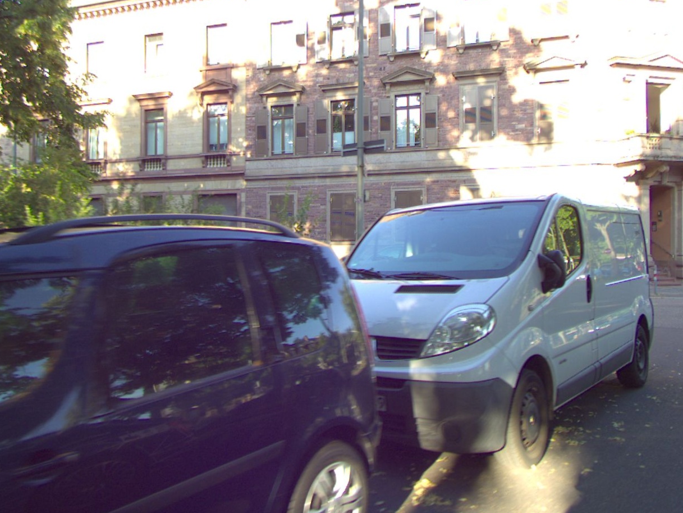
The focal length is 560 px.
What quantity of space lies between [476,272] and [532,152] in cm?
2015

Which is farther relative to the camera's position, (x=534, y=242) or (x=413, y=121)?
(x=413, y=121)

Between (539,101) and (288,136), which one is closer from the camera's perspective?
(539,101)

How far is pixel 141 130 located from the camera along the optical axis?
86.5 ft

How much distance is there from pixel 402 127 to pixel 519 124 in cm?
469

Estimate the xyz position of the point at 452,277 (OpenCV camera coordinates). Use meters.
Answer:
(0.80, 0.15, 4.24)

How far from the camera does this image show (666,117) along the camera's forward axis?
2437 cm

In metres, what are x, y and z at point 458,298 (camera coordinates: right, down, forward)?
(0.79, 0.27, 4.01)

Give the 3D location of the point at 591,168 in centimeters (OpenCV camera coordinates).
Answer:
(939, -323, 2254)

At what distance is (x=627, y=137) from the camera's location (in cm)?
2255

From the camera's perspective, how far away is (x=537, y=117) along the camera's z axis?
75.2ft

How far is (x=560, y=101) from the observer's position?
74.5 ft

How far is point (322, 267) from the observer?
292 cm

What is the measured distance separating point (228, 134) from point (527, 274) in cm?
2290

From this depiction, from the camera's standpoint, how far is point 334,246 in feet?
10.0

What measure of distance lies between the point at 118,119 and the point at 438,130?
15.4 m

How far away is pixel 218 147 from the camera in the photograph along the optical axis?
25727 mm

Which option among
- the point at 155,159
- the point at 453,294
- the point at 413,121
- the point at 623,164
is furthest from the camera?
the point at 155,159

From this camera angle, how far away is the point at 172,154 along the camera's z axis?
2596 cm

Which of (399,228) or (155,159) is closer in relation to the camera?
(399,228)

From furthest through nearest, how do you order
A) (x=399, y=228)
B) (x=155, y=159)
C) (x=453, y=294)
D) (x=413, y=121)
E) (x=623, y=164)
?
(x=155, y=159)
(x=413, y=121)
(x=623, y=164)
(x=399, y=228)
(x=453, y=294)

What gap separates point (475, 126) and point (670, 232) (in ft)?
29.0

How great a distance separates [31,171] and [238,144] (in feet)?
55.0
